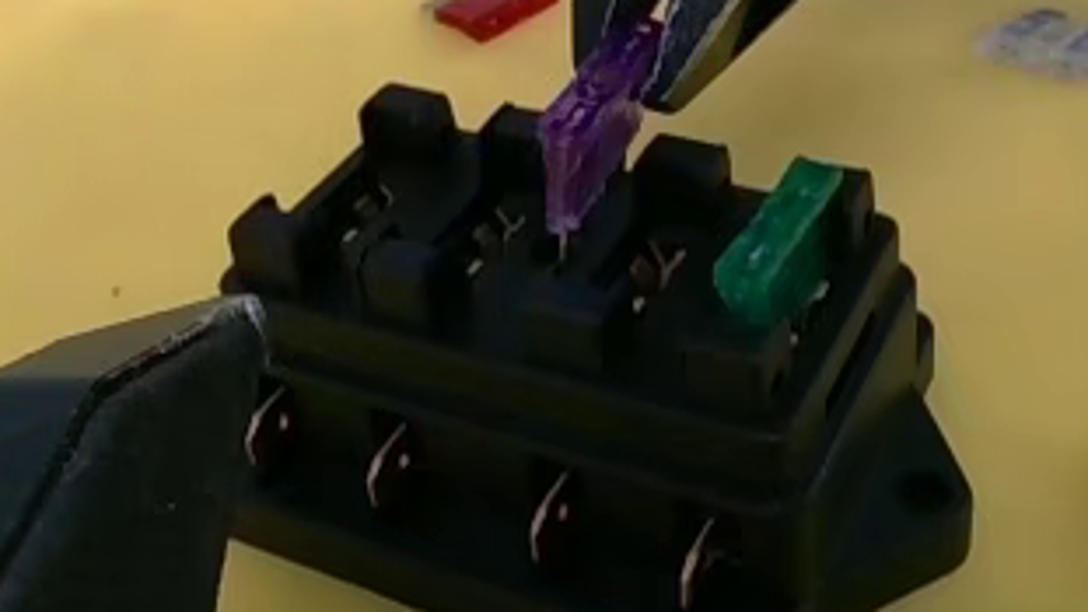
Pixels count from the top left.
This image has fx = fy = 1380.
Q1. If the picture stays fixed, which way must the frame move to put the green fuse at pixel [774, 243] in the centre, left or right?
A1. Right.

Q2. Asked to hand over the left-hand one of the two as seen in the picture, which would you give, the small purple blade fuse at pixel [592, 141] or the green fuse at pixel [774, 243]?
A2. The small purple blade fuse.

